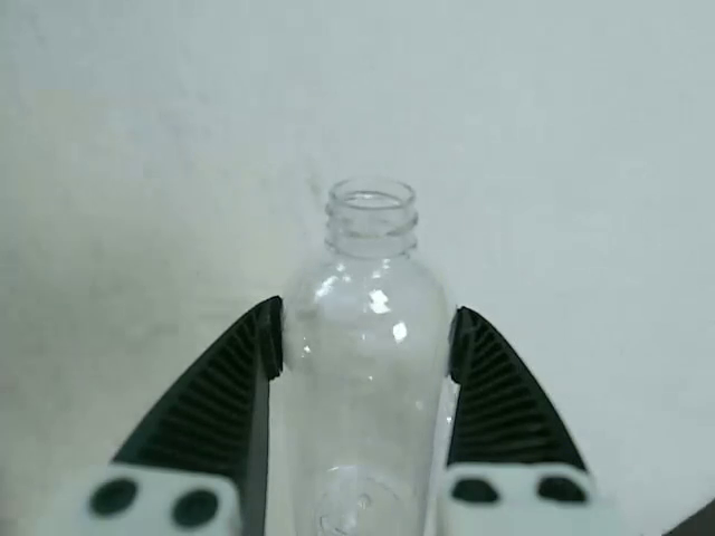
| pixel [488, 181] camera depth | 11.5 inches |
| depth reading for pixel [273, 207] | 11.1 inches |
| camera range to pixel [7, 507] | 10.6 inches |
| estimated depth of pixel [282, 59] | 11.1 inches |
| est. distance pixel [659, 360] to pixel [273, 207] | 9.6 inches |
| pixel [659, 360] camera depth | 11.8 inches |
